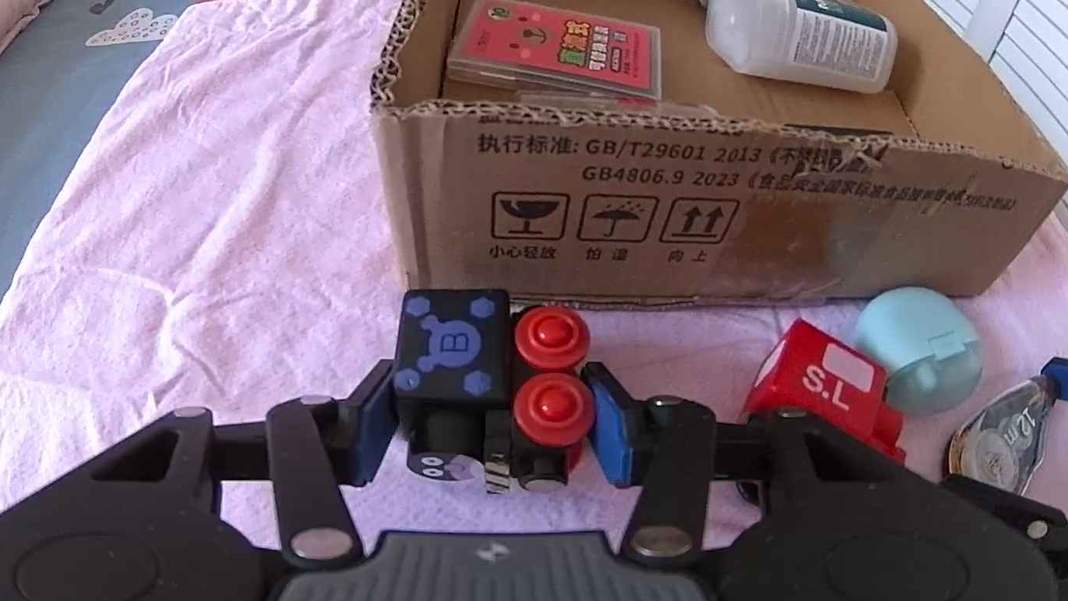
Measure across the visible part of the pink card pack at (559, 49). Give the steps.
Physical size ≈ 8.9 cm
Edge pixels: (455, 36), (661, 63)
Size in pixels = √((661 − 455)² + (63 − 36)²) = 208 px
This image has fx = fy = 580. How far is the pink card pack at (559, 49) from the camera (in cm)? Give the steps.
Depth = focal length × physical size / size in pixels = 580 × 8.9 / 208 = 24.8 cm
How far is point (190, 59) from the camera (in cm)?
28.2
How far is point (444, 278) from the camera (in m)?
0.17
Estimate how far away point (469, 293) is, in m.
0.15
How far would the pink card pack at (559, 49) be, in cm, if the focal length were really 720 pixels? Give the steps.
Depth = focal length × physical size / size in pixels = 720 × 8.9 / 208 = 30.8 cm
